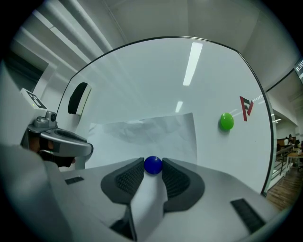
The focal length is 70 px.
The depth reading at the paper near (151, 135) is 118mm.
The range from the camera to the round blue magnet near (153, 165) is 103mm.
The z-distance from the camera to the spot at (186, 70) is 135mm.
